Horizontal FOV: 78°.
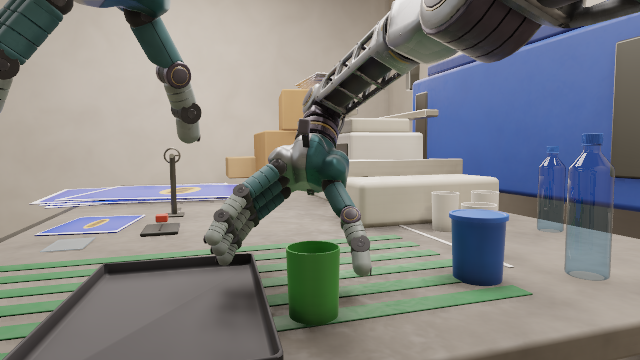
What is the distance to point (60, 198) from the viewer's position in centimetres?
189.4

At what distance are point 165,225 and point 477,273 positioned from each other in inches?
35.50

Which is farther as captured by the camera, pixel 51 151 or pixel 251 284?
pixel 51 151

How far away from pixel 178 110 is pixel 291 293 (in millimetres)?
294

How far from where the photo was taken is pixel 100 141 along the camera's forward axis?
3.576 metres

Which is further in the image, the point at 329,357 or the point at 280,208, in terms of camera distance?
the point at 280,208

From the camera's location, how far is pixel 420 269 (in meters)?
0.764

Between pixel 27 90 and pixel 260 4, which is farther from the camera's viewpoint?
pixel 260 4

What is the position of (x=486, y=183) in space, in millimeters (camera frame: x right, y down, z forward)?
(538, 11, 1273)

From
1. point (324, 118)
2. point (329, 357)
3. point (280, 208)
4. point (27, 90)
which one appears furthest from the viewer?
point (27, 90)

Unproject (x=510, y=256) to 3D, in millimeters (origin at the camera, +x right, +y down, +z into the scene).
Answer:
(415, 167, 858)

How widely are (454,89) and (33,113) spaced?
3451mm

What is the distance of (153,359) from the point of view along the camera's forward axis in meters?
0.439

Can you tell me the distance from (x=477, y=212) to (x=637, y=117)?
3.545ft

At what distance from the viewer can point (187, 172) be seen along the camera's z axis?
3.813 metres

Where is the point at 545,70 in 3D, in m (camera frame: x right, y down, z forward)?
(0.997, -0.484, 1.742)

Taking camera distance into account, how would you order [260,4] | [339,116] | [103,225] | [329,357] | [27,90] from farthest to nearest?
[260,4], [27,90], [103,225], [339,116], [329,357]

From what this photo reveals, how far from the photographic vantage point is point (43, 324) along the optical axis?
0.484 metres

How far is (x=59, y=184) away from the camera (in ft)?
11.499

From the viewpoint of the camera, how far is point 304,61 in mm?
4071

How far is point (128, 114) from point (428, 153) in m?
2.712

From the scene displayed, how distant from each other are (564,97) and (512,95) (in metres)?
0.294

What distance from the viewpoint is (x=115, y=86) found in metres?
3.580
